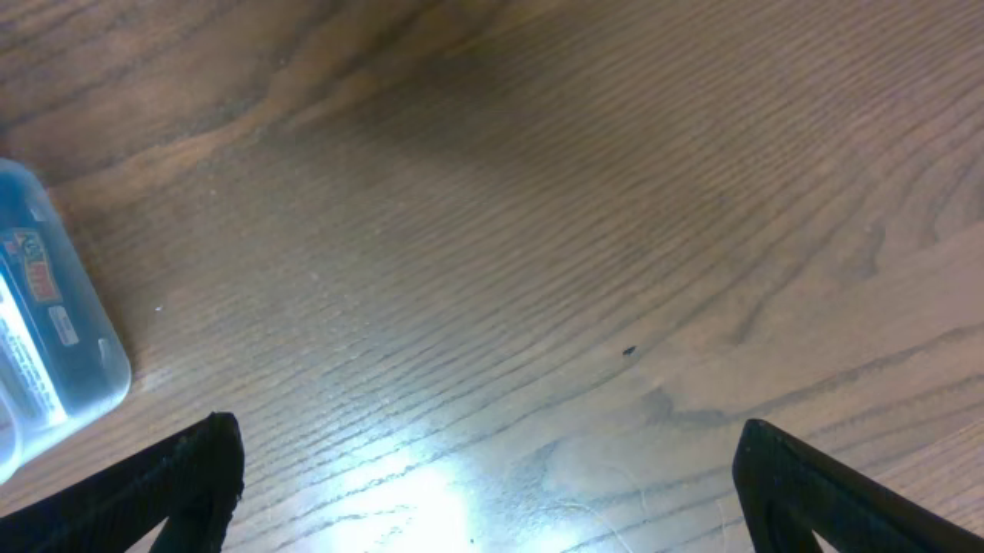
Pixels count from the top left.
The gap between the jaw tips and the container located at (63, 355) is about 18.5 cm.
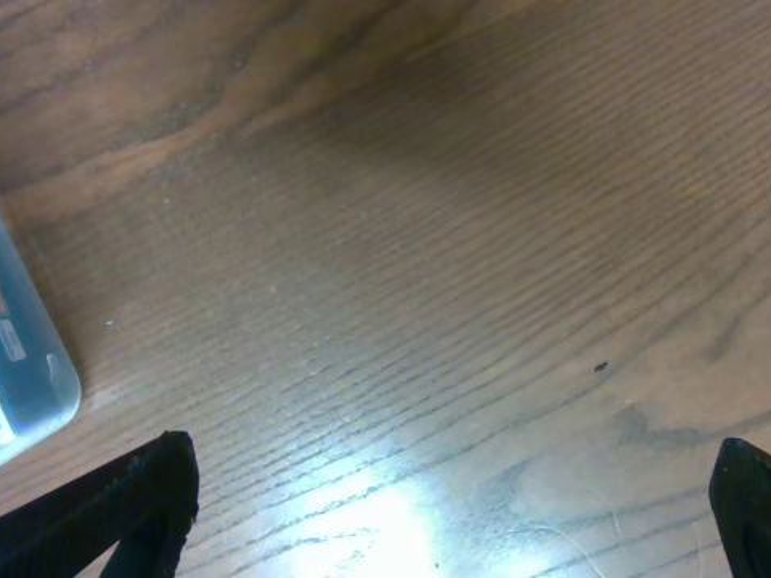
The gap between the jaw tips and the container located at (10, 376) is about 18.4 cm.
